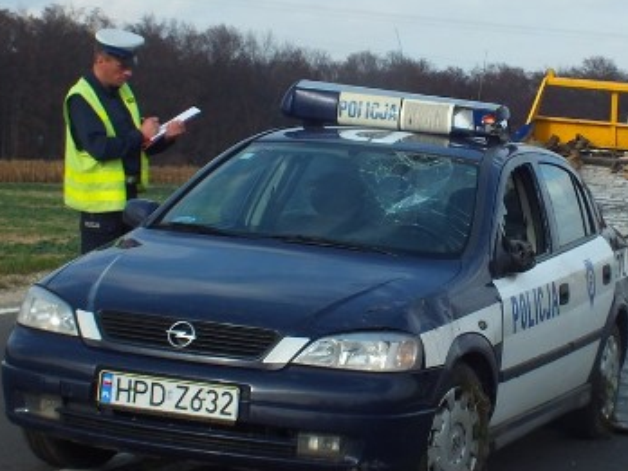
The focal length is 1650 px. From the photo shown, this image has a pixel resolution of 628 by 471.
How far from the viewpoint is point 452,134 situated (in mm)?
8194

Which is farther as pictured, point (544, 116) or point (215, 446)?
point (544, 116)

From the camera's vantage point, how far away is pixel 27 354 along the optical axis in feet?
21.6

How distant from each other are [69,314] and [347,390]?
1.17 m

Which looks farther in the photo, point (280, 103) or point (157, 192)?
point (157, 192)

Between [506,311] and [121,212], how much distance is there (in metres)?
2.39

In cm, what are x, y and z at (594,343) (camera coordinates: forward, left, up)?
(862, -147, -57)

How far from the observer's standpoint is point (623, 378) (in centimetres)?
967

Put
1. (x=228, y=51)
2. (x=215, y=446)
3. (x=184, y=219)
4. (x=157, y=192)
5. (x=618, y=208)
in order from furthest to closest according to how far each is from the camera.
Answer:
(x=228, y=51) > (x=157, y=192) > (x=618, y=208) > (x=184, y=219) > (x=215, y=446)

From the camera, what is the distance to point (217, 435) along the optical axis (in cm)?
620

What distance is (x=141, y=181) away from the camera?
9.18 meters

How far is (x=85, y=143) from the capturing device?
28.8 feet

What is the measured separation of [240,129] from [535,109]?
101 feet

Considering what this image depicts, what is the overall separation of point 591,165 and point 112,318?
7.96m

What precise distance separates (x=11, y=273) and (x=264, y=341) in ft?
31.8

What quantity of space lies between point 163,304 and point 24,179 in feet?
207

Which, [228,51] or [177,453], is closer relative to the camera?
[177,453]

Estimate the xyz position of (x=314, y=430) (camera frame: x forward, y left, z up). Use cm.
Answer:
(615, -1, -72)

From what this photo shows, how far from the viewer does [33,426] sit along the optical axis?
665 centimetres

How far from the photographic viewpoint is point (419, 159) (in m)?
7.89

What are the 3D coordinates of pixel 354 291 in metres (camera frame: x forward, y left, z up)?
(6.54, -0.16, -0.22)

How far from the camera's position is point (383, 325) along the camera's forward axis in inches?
249

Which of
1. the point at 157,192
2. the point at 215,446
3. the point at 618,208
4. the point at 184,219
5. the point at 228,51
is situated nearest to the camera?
the point at 215,446
